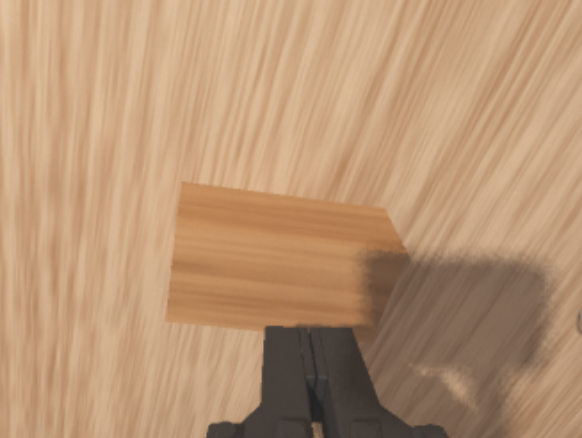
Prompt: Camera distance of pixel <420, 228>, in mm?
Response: 211 mm.

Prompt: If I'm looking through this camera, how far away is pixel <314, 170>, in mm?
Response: 193 mm.

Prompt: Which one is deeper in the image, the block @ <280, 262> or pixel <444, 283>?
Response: Pixel <444, 283>.

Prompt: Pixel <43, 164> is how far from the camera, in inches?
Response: 7.1 in.

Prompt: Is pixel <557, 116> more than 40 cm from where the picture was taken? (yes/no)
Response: No.

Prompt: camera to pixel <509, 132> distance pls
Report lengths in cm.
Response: 19.4 cm.

